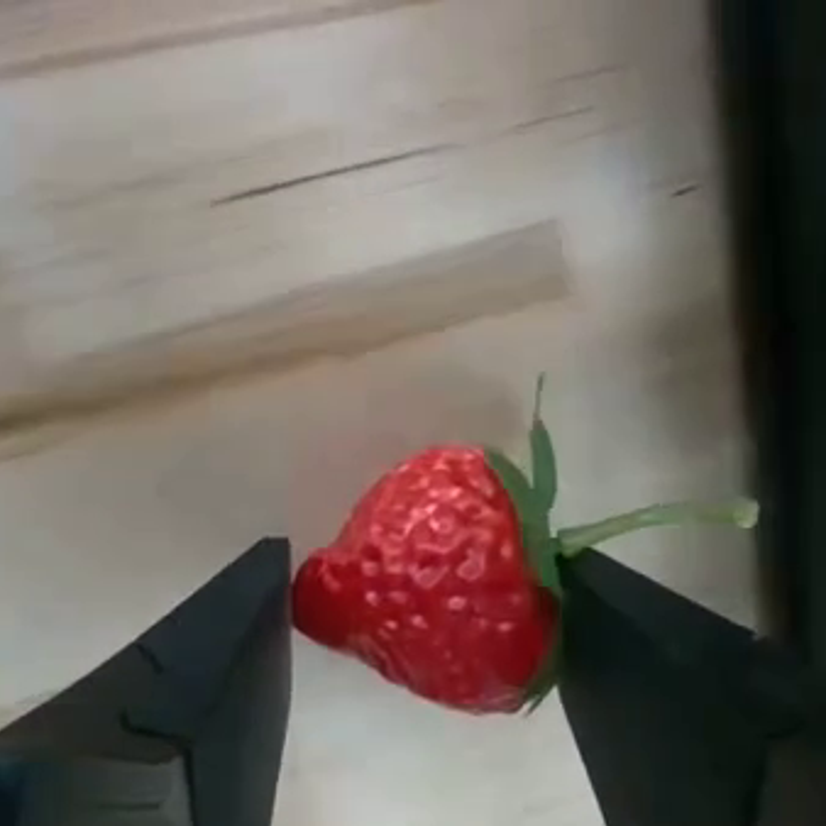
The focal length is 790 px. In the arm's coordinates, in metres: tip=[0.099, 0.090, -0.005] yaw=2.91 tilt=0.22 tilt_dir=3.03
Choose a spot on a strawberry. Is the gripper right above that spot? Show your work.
Strawberry: at (426, 575)
Spot straight below the gripper: (437, 571)
Gap right in the picture ≈ -0.005 m
Gap up in the picture ≈ 0.006 m
Picture right, in the arm's axes = (cos(yaw), sin(yaw)) = (cos(2.91), sin(2.91)) = (-0.973, 0.230)
Picture up, in the arm's axes = (-sin(yaw), cos(yaw)) = (-0.230, -0.973)
Move = gap right * picture right + gap up * picture up = -0.005 * (-0.973, 0.230) + 0.006 * (-0.230, -0.973) = (0.003, -0.007) m
Goal = tip + move = (0.099, 0.090) + (0.003, -0.007) = (0.102, 0.083) m
Distance to move = sqrt(0.003^2 + (-0.007)^2) = 0.008 m
Lined up (within 0.02 m)? 0.008 < 0.02, so yes
